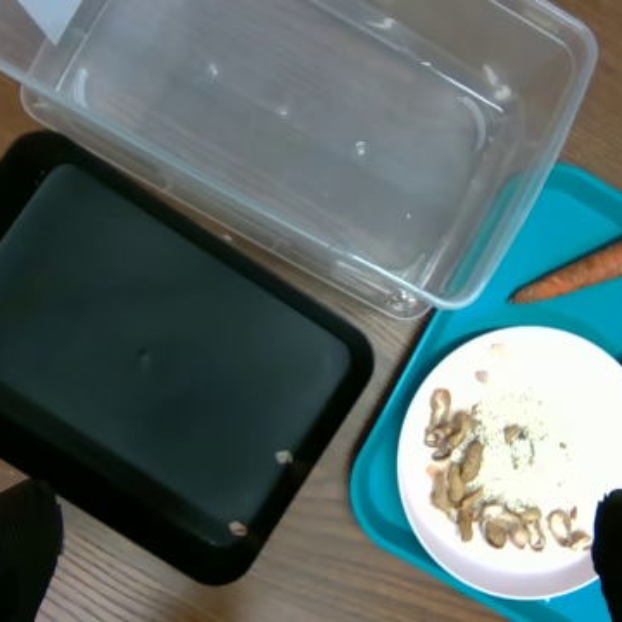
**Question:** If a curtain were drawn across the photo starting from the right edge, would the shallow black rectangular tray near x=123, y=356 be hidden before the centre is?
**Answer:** no

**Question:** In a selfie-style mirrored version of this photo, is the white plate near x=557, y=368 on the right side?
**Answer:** no

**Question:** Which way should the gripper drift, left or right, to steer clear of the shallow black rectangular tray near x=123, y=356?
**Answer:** right

